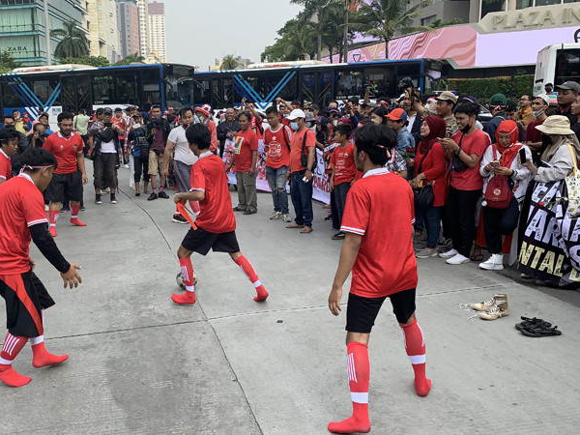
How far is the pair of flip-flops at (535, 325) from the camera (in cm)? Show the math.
Edges: (514, 327), (560, 330)
Actual size ≈ 37.8 cm
Size in pixels = √((560 − 514)² + (330 − 327)²) = 46 px
Focal length ≈ 530 px
Distance from the camera = focal length × actual size ÷ size in pixels = 530 × 37.8 ÷ 46 = 435.5 cm
